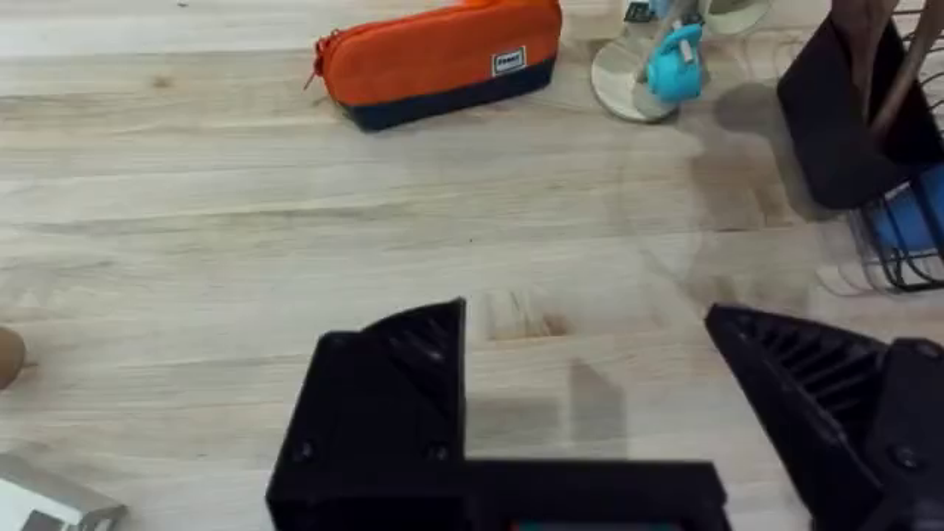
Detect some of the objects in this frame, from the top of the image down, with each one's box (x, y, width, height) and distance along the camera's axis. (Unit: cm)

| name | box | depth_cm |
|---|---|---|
| orange pencil case | [313, 0, 249, 130] | 49.4 |
| black wire dish rack | [779, 21, 165, 273] | 51.1 |
| blue toy teapot | [646, 24, 56, 79] | 48.8 |

